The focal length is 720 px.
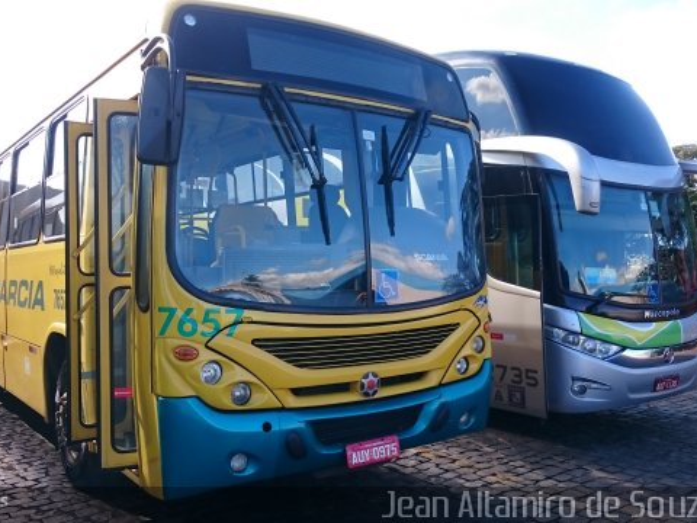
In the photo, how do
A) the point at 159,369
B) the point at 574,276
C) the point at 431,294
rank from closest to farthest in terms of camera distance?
the point at 159,369
the point at 431,294
the point at 574,276

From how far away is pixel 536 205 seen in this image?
6919mm

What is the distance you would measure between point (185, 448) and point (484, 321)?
249 cm

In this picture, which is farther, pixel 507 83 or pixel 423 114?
pixel 507 83

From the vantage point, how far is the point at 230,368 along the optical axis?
13.6 feet

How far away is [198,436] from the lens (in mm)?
4039

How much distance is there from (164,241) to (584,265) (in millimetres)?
4308

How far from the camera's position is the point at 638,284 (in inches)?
277

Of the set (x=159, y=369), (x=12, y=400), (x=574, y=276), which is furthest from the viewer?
(x=12, y=400)

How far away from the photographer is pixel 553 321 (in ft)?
22.1

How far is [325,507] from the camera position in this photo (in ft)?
16.9

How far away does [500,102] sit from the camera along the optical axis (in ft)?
25.2

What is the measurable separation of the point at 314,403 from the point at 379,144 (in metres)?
1.81

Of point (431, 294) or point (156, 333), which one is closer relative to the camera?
point (156, 333)

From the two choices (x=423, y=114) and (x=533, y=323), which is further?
(x=533, y=323)

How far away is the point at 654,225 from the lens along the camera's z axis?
732cm

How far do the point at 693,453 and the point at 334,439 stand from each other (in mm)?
3995

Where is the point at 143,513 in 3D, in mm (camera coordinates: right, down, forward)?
(-1444, 1772, 5087)

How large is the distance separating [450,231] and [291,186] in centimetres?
141

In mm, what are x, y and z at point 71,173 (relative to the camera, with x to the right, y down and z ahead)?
(-1712, -544, 4492)

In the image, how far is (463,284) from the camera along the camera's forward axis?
5.29m

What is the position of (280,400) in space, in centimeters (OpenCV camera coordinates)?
(-40, 82, 427)

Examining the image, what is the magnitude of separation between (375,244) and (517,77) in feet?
12.2
